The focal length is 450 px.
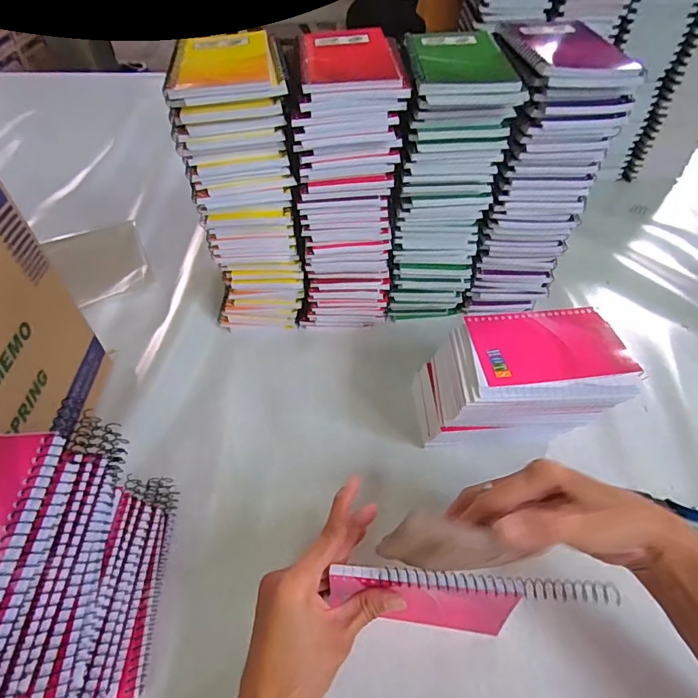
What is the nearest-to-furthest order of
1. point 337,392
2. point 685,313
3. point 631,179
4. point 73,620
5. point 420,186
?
1. point 73,620
2. point 420,186
3. point 337,392
4. point 685,313
5. point 631,179

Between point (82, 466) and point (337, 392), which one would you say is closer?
point (82, 466)

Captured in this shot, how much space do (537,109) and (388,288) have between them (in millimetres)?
222

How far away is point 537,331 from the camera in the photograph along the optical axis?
0.399 metres

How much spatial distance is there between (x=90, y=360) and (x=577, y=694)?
518mm

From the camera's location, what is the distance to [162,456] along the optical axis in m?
0.436

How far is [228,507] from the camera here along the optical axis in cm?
41.2

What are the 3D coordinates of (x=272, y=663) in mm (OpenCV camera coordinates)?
(-46, 189, 268)

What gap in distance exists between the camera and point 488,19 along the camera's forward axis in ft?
1.993

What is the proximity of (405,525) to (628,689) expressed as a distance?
0.228 meters

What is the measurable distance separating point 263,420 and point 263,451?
3.9 centimetres

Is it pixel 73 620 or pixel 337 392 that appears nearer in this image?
pixel 73 620

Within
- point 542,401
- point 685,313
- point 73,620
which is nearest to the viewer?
point 73,620

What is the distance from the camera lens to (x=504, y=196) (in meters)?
0.449

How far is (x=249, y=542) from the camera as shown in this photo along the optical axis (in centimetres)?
39.5

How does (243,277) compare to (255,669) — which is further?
(243,277)

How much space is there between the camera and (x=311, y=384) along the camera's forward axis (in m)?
0.509

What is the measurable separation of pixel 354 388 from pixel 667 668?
0.345 m

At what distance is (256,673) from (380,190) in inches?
15.52

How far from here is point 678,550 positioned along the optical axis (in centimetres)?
27.8

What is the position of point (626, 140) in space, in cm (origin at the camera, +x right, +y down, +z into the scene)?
(45.4, -34.1, 73.0)

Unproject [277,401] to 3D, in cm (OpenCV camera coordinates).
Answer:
(-7.9, 5.9, 49.5)

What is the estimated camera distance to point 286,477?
43.6cm
